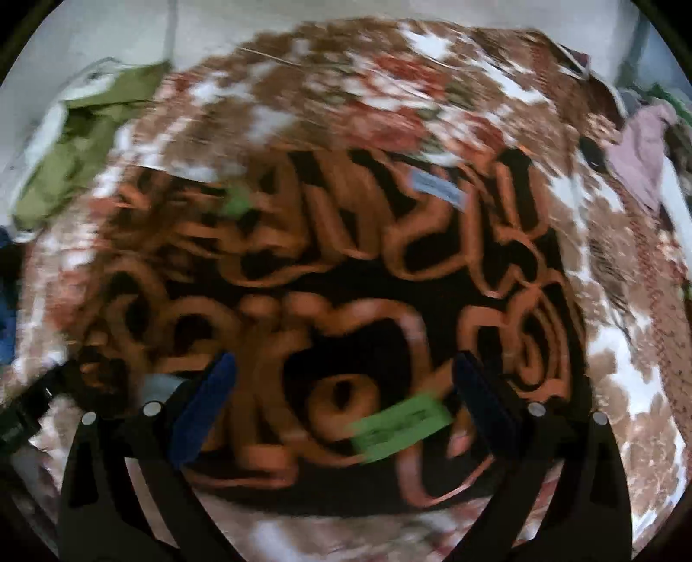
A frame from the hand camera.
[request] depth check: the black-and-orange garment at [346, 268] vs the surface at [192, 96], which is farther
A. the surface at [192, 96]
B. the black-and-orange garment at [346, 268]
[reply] A
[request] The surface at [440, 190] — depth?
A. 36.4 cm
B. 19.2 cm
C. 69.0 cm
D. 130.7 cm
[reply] B
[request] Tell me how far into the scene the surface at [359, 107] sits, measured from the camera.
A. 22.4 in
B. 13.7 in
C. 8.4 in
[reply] B
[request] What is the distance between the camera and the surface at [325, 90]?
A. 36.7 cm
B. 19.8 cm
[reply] A
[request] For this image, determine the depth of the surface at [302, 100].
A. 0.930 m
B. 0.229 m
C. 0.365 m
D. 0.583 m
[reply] C
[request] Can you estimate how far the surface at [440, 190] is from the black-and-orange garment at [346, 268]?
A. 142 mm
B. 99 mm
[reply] B
